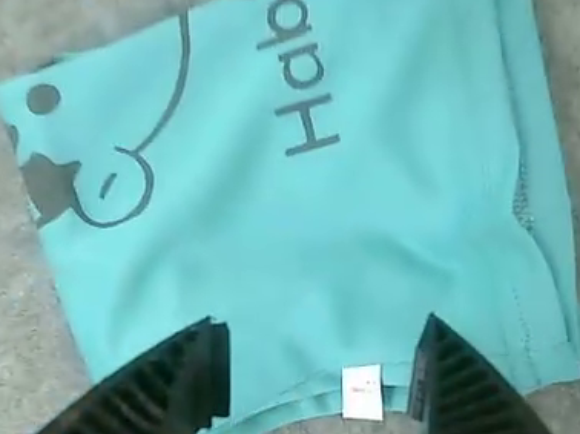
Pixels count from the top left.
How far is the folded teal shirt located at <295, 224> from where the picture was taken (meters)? around 0.23 m
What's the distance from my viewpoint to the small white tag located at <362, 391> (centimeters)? around 23 cm
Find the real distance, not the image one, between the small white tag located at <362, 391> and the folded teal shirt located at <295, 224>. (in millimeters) around 59 mm
